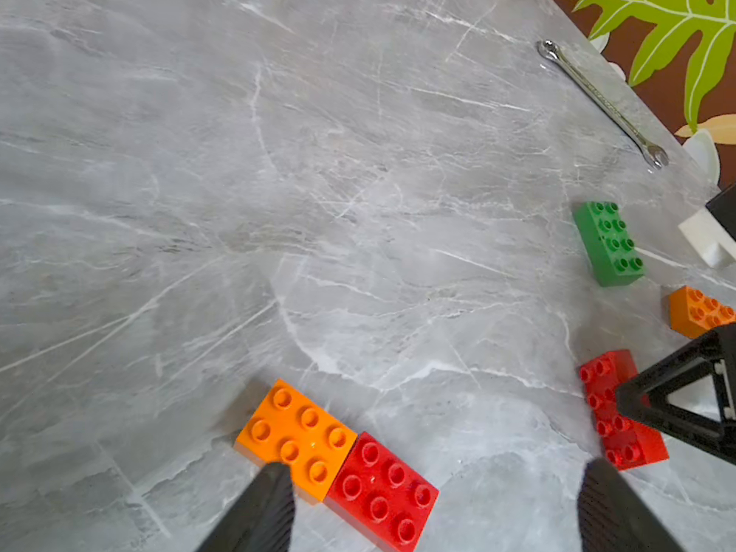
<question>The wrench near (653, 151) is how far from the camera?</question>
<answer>52.4 cm.</answer>
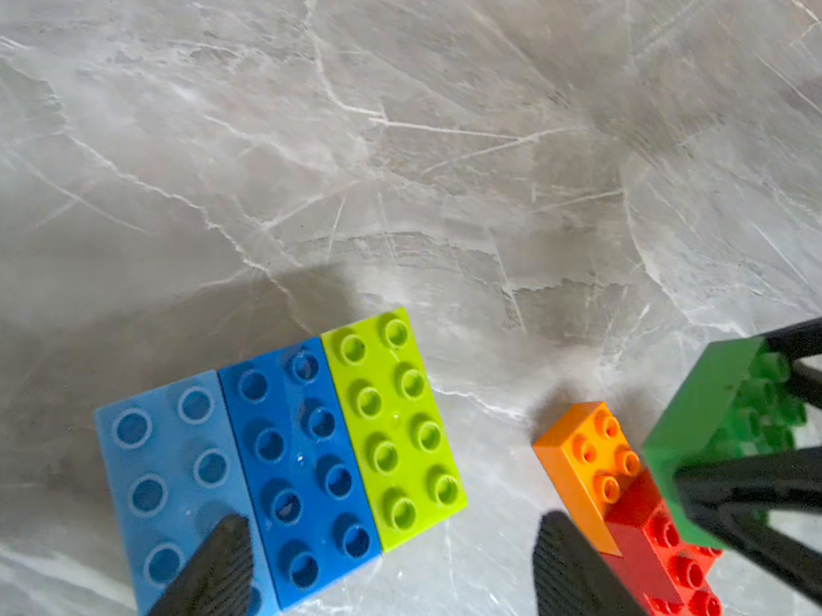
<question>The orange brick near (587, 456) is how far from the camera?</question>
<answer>22.1 cm.</answer>
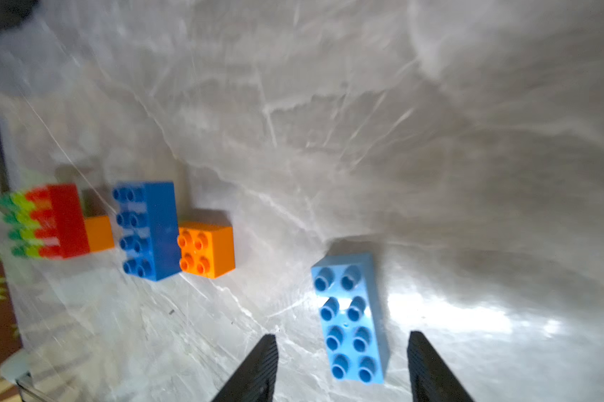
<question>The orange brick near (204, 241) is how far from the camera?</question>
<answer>16.5 cm.</answer>
